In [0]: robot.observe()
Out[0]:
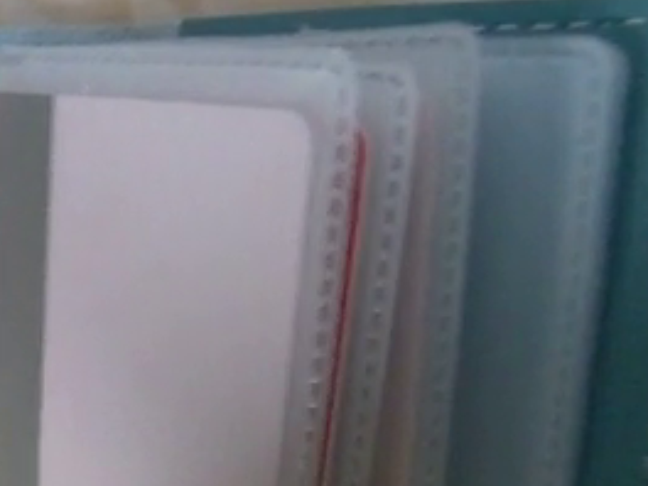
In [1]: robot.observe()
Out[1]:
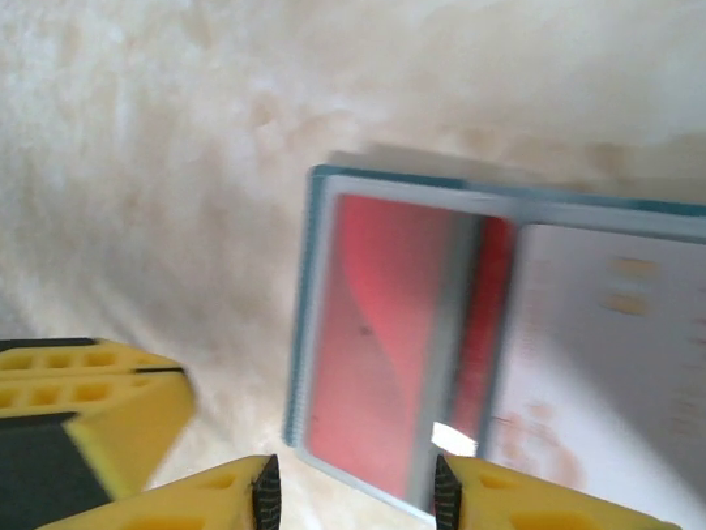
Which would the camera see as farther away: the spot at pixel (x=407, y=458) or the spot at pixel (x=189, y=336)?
The spot at pixel (x=189, y=336).

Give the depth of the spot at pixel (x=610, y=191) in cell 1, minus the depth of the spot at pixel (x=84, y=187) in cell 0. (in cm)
2.5 centimeters.

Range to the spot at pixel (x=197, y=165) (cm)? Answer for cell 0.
Roughly 8.9 centimeters.

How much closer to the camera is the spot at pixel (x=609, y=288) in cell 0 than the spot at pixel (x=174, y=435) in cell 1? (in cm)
6.6 centimeters.

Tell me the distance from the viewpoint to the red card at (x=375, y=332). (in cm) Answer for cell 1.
Roughly 15.1 centimeters.

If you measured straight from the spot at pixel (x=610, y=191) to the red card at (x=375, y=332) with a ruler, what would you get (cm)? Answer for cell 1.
Roughly 7.2 centimeters.

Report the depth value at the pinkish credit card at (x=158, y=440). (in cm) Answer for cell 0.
Roughly 9.3 centimeters.

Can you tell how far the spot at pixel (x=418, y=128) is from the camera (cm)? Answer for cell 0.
Roughly 8.9 centimeters.

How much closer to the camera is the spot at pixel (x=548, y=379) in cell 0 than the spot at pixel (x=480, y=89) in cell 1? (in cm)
5.2 centimeters.

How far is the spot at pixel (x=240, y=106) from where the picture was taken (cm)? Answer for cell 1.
Roughly 21.6 centimeters.

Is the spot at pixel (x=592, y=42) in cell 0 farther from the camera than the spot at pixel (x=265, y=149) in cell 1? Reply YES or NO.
NO.

